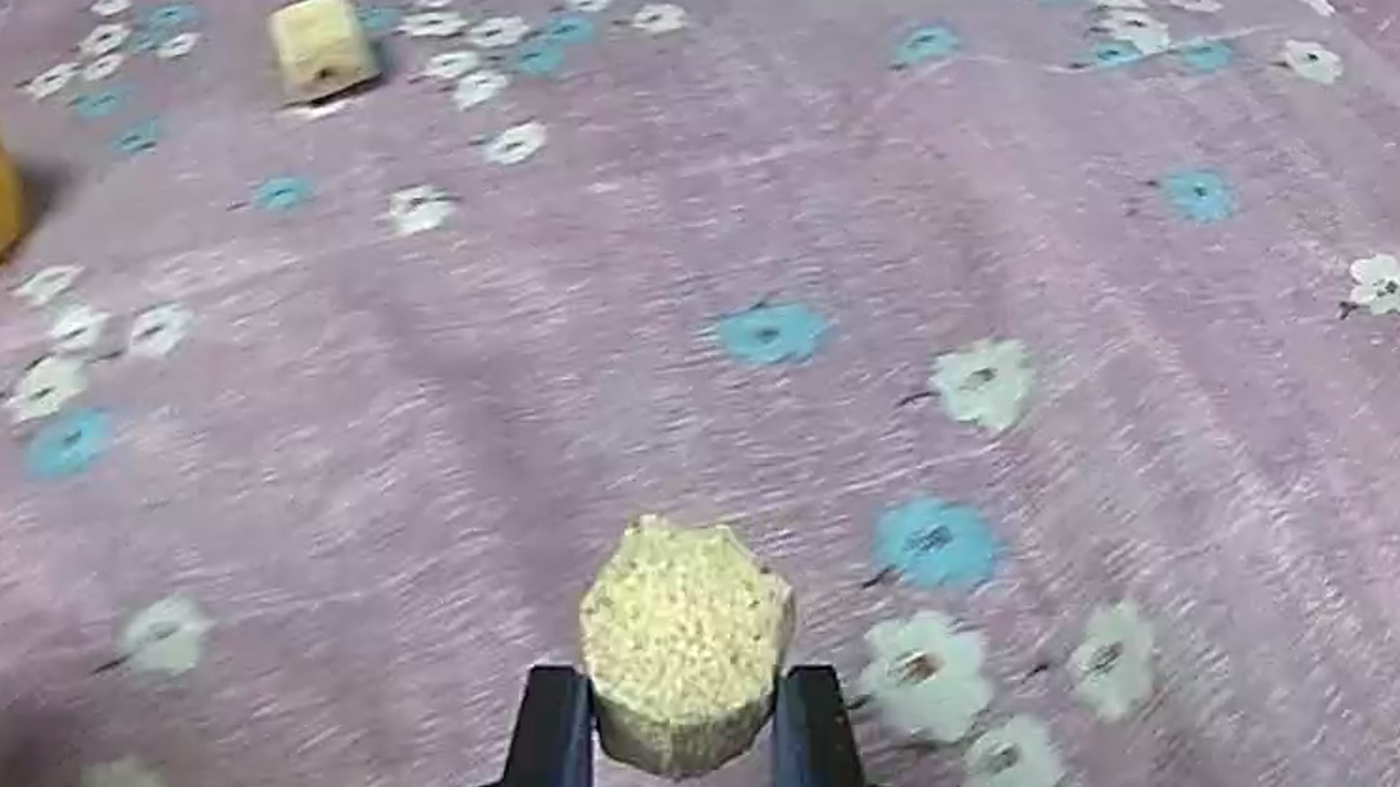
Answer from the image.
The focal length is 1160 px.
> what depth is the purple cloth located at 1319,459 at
About 19.8 cm.
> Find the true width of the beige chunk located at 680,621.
Best guess: 2.2 cm.
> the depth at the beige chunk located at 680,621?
The beige chunk located at 680,621 sits about 12.1 cm away.
